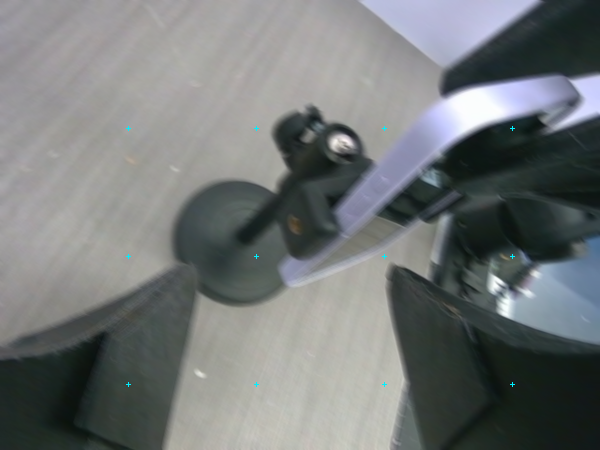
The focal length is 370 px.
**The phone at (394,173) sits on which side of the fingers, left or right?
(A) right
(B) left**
A

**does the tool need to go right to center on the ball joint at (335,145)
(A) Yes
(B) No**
A

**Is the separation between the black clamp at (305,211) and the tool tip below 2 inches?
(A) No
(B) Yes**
B

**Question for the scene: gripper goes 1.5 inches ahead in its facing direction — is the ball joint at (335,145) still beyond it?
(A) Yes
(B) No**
A

